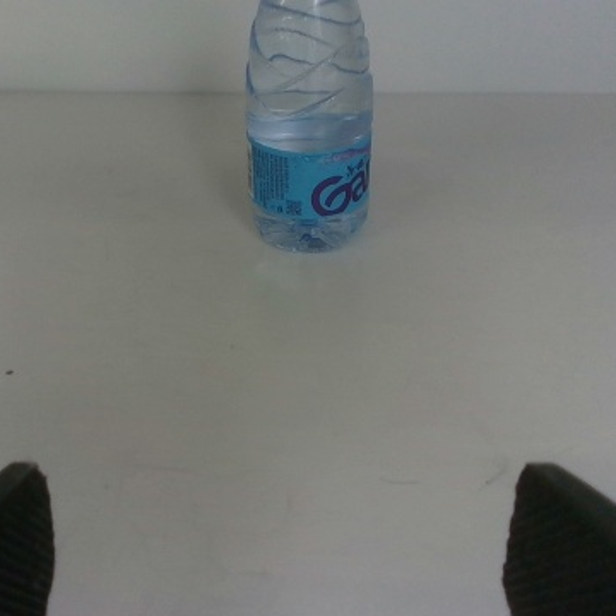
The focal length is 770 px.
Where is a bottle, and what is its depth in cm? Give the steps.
Pixel: (307, 76)
Opposite edges: (247, 125), (370, 125)
Size in pixels = 370 - 247 = 123 px
Actual size: about 6.4 cm
Distance from the camera = focal length * actual size / size in pixels = 770 * 6.4 / 123 = 40.1 cm
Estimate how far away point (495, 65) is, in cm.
59.2
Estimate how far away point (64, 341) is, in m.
0.374
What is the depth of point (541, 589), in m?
0.106
